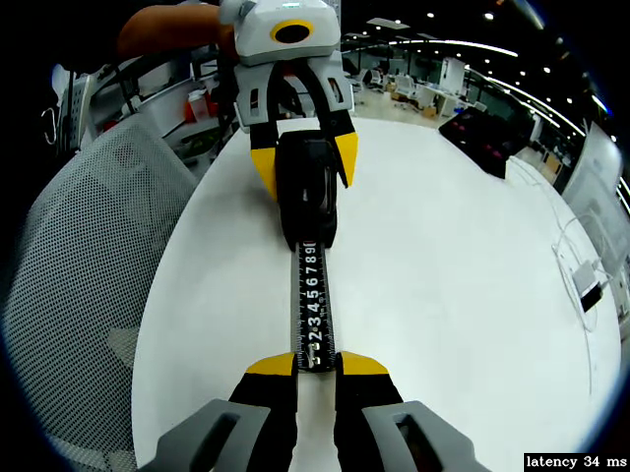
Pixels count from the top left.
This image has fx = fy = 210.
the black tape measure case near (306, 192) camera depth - 15.7 cm.
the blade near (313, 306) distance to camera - 13.7 cm.
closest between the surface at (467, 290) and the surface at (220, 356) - The surface at (220, 356).
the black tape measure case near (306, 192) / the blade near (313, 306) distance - 8.5 cm.
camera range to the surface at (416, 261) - 17.0 cm.
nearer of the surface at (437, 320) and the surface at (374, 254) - The surface at (437, 320).
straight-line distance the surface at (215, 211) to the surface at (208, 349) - 15.0 cm.
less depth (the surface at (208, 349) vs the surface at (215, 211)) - The surface at (208, 349).
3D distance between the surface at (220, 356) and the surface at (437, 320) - 16.3 cm.
